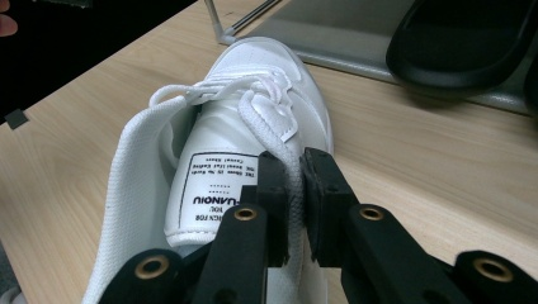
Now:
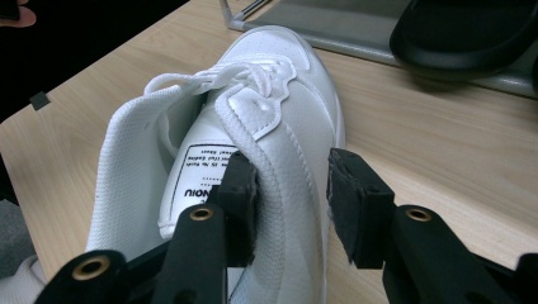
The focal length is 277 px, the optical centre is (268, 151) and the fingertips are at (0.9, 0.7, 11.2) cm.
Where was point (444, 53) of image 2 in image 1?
[442, 73]
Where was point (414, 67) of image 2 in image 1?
[412, 85]
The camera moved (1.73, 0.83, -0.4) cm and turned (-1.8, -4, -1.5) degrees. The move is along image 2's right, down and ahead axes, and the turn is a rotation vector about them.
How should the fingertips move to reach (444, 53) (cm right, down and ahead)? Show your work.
In image 1: (442, 73)
Lens distortion: small
With the camera's turn undone = (442, 73) rotated by (1.8, 4, 1.5) degrees = (474, 65)
Disparity in x = 474 − 444 = 30 px
Pixels from centre = 474 − 268 = 206 px
Depth = (focal length × move right − pixels from centre × move ahead) ÷ disparity = (277 × 1.73 − 206 × (-0.4)) ÷ 30 = (479.21 − (-82.4)) ÷ 30 = 561.61 ÷ 30 = 18.7 cm
Right of the camera = (x − centre x) × depth ÷ focal length = (444 − 268) × 18.7 ÷ 277 = 11.9 cm
Down from the camera = (y − centre y) × depth ÷ focal length = (53 − 151) × 18.7 ÷ 277 = -6.6 cm
From the fingertips = (right, down, depth) − fingertips = (11.9, -6.6, 18.7) − (0.9, 0.7, 11.2) = (11.0, -7.3, 7.5) cm
Would closing now pinch that exact spot? no
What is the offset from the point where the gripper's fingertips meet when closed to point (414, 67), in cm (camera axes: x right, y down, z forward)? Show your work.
In image 1: (412, 85)
Lens distortion: small
With the camera's turn undone = (412, 85) rotated by (1.8, 4, 1.5) degrees = (441, 77)
Disparity in x = 441 − 414 = 27 px
Pixels from centre = 441 − 268 = 173 px
Depth = (focal length × move right − pixels from centre × move ahead) ÷ disparity = (277 × 1.73 − 173 × (-0.4)) ÷ 27 = (479.21 − (-69.2)) ÷ 27 = 548.41 ÷ 27 = 20.3 cm
Right of the camera = (x − centre x) × depth ÷ focal length = (414 − 268) × 20.3 ÷ 277 = 10.7 cm
Down from the camera = (y − centre y) × depth ÷ focal length = (67 − 151) × 20.3 ÷ 277 = -6.2 cm
From the fingertips = (right, down, depth) − fingertips = (10.7, -6.2, 20.3) − (0.9, 0.7, 11.2) = (9.8, -6.9, 9.1) cm
Would closing now pinch that exact spot? no
